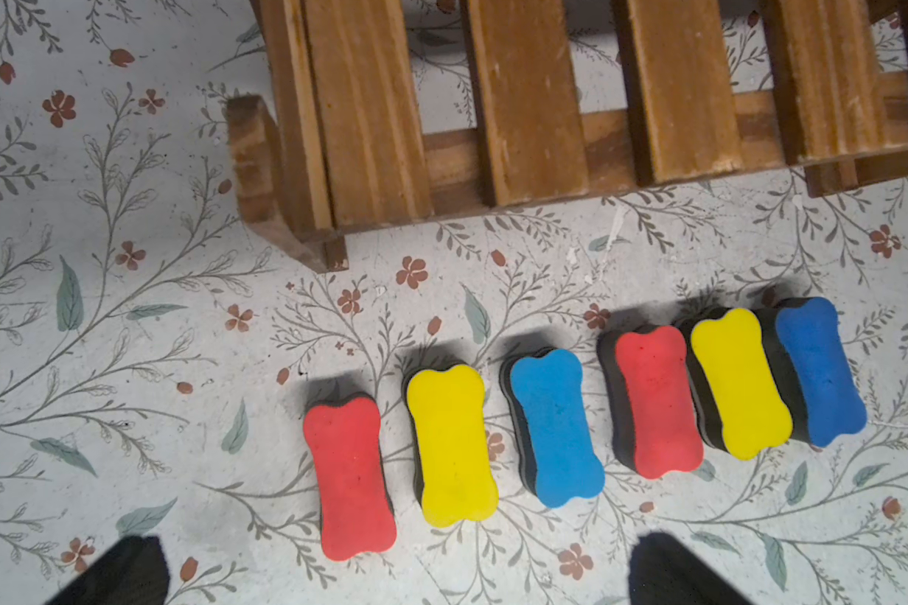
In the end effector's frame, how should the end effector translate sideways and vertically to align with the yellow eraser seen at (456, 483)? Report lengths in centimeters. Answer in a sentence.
The sideways and vertical offset from the gripper's axis to the yellow eraser seen at (456, 483) is 3.3cm to the right and 10.2cm down.
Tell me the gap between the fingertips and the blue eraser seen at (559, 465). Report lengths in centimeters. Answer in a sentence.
From the end effector fingertips to the blue eraser seen at (559, 465) it is 17.4cm.
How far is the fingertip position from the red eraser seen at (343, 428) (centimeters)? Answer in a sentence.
Measured from the fingertips, the red eraser seen at (343, 428) is 14.4cm away.
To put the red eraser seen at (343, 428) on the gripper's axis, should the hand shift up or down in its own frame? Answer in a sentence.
In the end effector's frame, pointing straight at the red eraser seen at (343, 428) requires the gripper to move down.
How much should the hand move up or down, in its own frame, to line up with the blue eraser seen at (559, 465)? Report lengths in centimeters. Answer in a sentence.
The gripper's vertical error to the blue eraser seen at (559, 465), expressed in its own frame, is 9.8cm down.
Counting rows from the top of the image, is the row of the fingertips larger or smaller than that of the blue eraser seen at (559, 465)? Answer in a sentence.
The row number is larger for the fingertips.
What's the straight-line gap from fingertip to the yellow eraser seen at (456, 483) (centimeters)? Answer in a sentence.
The gap from the gripper tips to the yellow eraser seen at (456, 483) is around 15.3cm.
